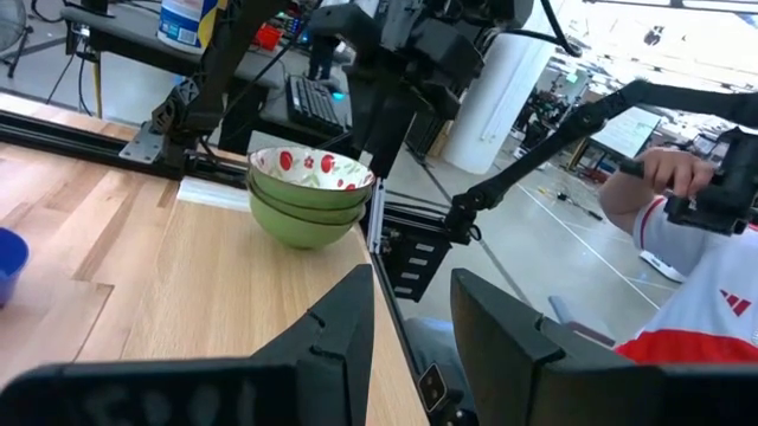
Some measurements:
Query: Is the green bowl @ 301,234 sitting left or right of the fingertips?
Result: Left
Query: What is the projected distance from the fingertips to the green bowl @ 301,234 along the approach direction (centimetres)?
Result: 22.3cm
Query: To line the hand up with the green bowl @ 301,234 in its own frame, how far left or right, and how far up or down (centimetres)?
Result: Left 8.4cm / down 7.8cm
